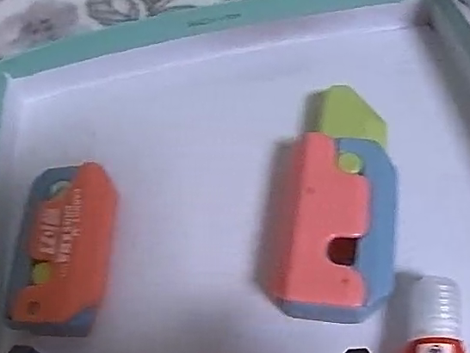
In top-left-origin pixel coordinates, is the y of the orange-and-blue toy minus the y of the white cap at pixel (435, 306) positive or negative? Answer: Negative
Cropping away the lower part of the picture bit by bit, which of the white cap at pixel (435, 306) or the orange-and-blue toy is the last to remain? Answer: The orange-and-blue toy
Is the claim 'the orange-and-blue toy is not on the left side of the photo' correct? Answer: No
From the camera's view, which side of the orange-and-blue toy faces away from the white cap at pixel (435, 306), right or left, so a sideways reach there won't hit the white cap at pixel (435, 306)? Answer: Left
